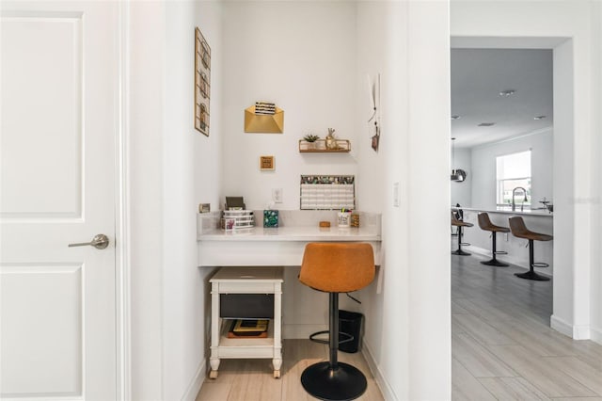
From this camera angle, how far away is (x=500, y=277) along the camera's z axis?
441cm

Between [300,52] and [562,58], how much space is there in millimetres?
2208

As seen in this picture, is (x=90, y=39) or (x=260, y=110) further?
(x=260, y=110)

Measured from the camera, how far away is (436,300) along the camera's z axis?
4.73 ft

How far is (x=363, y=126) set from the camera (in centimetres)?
238

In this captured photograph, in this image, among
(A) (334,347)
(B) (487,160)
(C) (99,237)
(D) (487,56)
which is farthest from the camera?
(B) (487,160)

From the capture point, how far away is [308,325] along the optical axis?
2.54 metres

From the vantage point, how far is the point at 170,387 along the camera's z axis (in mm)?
1469

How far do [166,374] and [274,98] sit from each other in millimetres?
2052

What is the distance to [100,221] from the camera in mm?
1378

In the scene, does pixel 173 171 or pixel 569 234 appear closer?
pixel 173 171

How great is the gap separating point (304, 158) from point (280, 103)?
0.50 metres

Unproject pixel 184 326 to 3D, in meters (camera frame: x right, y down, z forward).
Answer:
(-0.62, 0.67, 1.65)

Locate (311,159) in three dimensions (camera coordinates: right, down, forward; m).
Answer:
(0.09, -0.34, 2.59)

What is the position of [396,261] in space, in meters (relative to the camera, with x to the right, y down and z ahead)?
(0.51, 0.32, 1.64)

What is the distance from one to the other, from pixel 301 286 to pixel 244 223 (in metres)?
0.75

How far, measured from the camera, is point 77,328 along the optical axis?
1392 millimetres

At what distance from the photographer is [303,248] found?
194cm

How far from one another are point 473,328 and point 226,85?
2942 mm

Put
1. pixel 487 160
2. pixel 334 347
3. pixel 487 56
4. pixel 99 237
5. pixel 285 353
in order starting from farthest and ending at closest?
pixel 487 160 > pixel 487 56 > pixel 285 353 > pixel 334 347 > pixel 99 237

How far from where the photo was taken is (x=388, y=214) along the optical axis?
1802mm

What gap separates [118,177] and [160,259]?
412 mm

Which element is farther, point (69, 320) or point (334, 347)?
point (334, 347)
